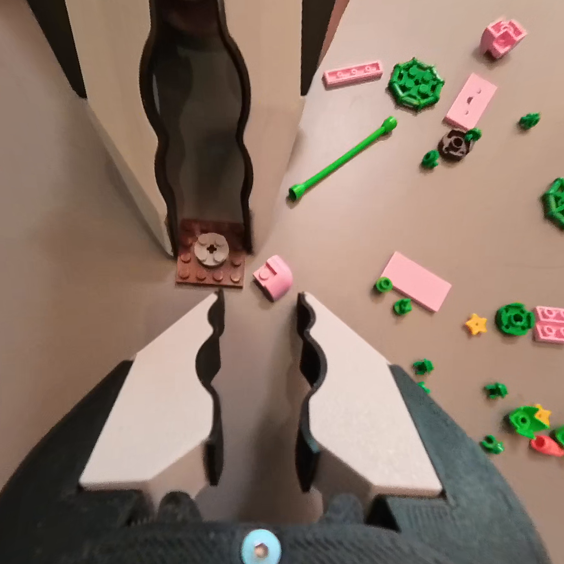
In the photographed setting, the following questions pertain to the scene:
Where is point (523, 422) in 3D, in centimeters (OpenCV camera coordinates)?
(11.1, 6.6, 15.0)

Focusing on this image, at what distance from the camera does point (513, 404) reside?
15.6 cm

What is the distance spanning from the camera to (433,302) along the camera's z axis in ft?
0.538

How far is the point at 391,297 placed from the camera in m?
0.165

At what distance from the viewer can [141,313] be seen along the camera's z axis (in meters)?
0.150

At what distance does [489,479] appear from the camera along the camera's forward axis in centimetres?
6.2

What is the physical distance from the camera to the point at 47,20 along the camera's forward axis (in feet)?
0.351

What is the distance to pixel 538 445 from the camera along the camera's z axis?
14.8cm

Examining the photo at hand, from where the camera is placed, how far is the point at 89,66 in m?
0.114

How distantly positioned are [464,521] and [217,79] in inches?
8.35

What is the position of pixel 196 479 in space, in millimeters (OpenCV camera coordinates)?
(-19, 43, 65)

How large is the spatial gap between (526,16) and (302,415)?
0.273m

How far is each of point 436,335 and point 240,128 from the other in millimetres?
127

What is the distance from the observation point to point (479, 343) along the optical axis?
0.535ft

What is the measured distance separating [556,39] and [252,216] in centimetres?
21.6

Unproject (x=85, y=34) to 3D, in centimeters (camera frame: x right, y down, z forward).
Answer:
(-6.2, -7.6, 11.0)

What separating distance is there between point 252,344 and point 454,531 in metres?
0.109
